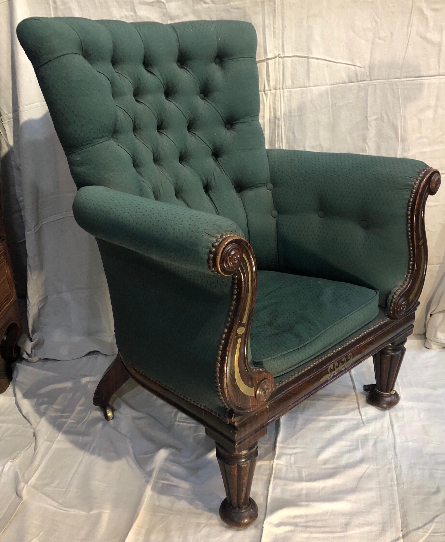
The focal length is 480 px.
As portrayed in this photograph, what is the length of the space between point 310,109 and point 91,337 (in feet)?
3.64

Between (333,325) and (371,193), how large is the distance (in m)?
0.35

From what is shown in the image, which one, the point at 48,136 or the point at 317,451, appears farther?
the point at 48,136

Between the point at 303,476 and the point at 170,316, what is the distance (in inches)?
22.6

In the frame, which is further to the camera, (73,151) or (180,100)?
(180,100)

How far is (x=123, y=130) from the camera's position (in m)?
1.14

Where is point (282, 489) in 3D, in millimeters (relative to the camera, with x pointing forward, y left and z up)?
(1150, -145, -523)

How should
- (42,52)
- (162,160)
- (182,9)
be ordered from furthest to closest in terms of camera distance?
1. (182,9)
2. (162,160)
3. (42,52)

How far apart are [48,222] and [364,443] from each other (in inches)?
48.3

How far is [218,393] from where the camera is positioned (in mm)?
867

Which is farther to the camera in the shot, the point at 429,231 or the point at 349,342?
the point at 429,231

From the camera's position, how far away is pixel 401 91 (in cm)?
151

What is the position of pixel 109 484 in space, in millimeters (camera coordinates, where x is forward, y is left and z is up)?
(1188, 279, -529)

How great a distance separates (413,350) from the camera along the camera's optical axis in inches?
66.3

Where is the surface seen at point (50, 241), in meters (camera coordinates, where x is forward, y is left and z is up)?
(1.69, 0.60, 0.10)

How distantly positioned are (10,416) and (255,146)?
1.08 meters

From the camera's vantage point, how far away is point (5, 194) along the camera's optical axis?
67.7 inches

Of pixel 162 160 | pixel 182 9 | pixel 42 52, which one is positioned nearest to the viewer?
pixel 42 52

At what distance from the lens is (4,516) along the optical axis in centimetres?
111

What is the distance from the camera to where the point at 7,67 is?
5.00 ft

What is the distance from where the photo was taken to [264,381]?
91 cm

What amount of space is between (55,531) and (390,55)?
62.3 inches

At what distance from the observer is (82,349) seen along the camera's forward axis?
175cm
